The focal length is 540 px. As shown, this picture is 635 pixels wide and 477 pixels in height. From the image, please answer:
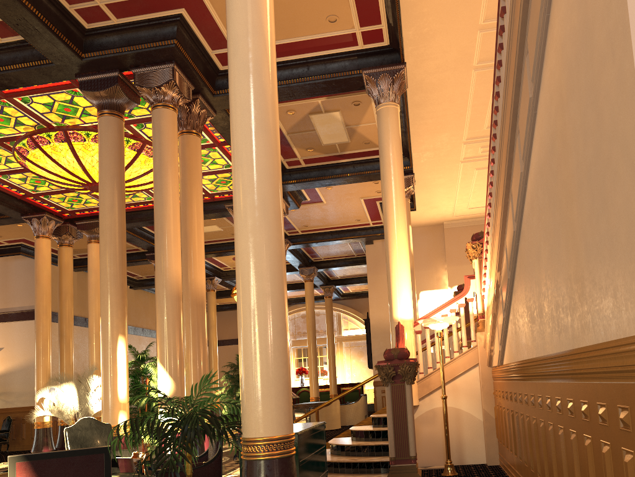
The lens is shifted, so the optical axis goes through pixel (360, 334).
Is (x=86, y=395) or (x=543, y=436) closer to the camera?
(x=543, y=436)

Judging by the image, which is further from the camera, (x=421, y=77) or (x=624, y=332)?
(x=421, y=77)

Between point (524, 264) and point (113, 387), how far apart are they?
5659mm

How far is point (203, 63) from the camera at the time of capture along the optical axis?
26.1 ft

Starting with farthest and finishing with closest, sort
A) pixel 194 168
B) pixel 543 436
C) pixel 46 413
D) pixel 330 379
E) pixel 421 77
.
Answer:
1. pixel 330 379
2. pixel 46 413
3. pixel 421 77
4. pixel 194 168
5. pixel 543 436

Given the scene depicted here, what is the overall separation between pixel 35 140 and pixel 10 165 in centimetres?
179

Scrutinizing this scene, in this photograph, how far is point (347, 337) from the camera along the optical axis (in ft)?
95.5

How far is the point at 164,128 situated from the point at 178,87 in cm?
63

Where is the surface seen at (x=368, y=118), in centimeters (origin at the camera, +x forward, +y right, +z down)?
(1015, 11, -407)

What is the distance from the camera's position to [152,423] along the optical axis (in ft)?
12.2

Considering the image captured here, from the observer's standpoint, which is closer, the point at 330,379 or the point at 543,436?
the point at 543,436

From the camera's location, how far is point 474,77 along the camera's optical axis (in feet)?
30.2

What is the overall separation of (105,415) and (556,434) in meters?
6.01

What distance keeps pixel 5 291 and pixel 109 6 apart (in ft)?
43.7

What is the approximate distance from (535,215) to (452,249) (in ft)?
44.7

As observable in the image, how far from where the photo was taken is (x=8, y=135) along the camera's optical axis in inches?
384

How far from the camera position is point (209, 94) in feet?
27.6

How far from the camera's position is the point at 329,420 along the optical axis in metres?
15.5

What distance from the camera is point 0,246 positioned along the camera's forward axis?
16237 mm

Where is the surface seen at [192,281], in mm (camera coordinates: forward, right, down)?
(8235, -2569, -809)

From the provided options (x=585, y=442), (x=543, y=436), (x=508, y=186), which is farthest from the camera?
(x=508, y=186)

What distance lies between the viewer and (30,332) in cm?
1685

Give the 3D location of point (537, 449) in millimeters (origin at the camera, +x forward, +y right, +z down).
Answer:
(4580, 1526, 978)
